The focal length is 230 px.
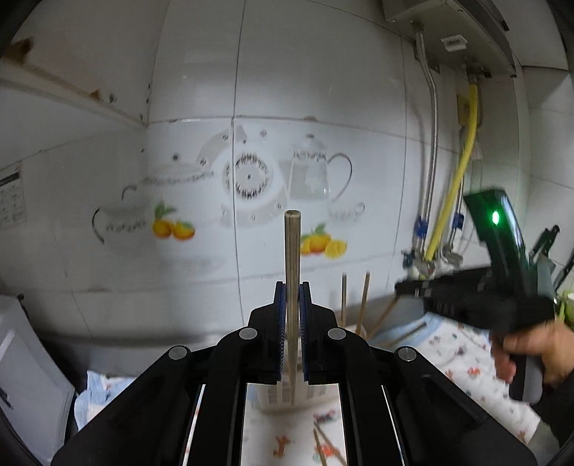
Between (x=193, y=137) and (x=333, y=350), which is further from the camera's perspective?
(x=193, y=137)

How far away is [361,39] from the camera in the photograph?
29.6cm

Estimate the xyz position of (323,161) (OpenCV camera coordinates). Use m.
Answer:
(0.057, -0.114, 0.351)

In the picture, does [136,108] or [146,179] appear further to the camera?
[146,179]

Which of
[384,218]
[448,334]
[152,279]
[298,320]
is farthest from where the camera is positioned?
[448,334]

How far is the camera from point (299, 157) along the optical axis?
33.6 centimetres

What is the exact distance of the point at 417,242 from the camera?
45.8cm

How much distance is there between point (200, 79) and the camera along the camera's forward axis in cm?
25.1

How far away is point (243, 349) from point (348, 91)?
1.302ft

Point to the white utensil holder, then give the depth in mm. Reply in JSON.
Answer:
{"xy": [287, 397], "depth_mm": 303}

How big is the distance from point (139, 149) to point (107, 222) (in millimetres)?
120

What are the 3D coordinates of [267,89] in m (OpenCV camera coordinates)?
(-0.029, -0.210, 0.287)

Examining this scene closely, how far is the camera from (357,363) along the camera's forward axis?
64 millimetres

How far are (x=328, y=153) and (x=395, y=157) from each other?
152 mm

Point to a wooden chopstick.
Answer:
[293,258]

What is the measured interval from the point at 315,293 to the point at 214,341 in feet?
0.70

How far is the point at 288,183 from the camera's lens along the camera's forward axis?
0.34 m

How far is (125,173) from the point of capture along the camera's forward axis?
0.844ft

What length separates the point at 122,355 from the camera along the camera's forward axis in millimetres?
303
